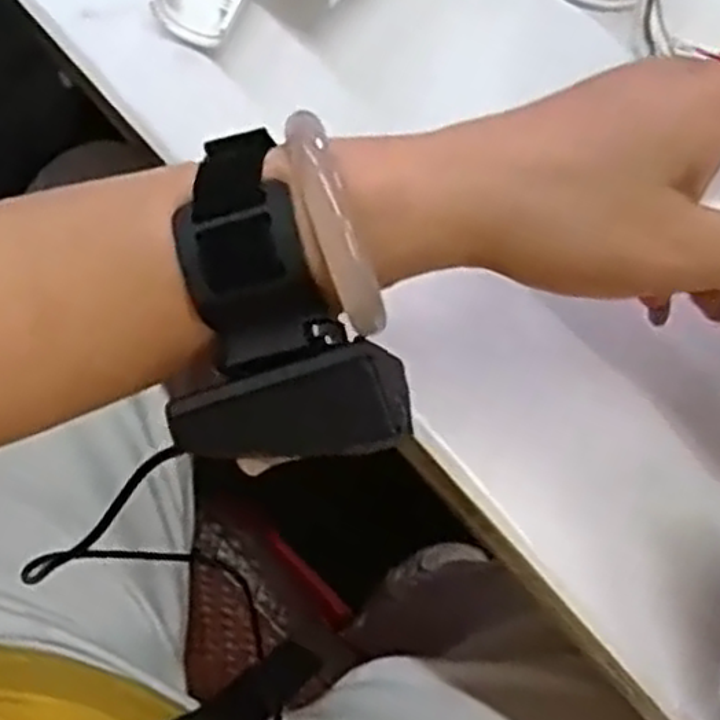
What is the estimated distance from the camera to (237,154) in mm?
267

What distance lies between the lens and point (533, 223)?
0.239 m

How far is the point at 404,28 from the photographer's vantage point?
14.83 inches

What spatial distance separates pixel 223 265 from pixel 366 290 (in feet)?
0.136

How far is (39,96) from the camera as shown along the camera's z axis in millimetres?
665

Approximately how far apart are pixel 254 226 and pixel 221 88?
0.479ft

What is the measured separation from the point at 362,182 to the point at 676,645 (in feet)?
0.653

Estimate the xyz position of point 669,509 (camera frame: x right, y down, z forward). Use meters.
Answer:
(0.108, 0.051, 0.345)

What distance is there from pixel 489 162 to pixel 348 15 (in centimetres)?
16.7

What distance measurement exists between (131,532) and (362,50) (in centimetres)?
29.3

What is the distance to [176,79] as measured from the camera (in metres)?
0.369

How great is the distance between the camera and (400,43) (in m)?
0.377

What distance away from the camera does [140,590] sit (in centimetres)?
49.8

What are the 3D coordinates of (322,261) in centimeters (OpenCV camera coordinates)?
(-1.1, -2.8, 25.3)

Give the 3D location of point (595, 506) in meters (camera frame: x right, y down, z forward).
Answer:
(0.086, 0.053, 0.359)

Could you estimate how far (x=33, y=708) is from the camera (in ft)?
1.224

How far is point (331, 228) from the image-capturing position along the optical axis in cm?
25.1

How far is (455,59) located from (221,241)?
17.4cm
